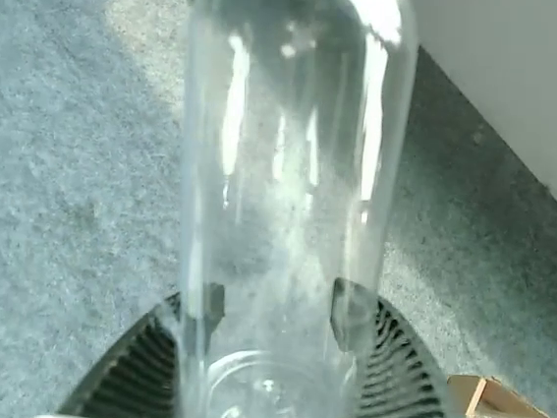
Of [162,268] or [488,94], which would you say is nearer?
[162,268]

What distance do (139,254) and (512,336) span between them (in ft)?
1.049

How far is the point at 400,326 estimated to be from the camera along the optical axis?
4.12 inches

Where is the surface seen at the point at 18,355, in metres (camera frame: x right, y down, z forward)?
(-0.171, 0.096, 0.293)

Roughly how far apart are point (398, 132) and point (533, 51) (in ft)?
0.414

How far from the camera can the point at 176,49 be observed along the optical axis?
38.7 cm

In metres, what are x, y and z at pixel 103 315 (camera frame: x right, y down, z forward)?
(-0.122, 0.074, 0.312)

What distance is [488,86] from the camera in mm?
423

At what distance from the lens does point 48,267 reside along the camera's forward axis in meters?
0.313

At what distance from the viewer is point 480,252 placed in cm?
39.8

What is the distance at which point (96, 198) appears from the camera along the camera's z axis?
0.335 metres

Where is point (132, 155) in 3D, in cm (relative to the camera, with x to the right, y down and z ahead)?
(-11.5, -4.2, 35.0)

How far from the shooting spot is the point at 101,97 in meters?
0.358

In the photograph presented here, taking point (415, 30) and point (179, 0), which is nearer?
point (179, 0)

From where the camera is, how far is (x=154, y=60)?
379 millimetres

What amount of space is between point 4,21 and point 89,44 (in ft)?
0.220

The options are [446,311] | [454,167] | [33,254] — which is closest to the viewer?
[33,254]

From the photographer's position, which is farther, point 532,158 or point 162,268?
point 532,158

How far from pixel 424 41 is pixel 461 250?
0.214 m

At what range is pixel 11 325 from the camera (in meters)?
0.297

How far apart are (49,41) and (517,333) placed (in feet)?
1.519

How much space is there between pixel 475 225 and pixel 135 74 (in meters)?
0.328

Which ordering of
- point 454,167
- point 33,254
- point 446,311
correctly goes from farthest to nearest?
1. point 454,167
2. point 446,311
3. point 33,254
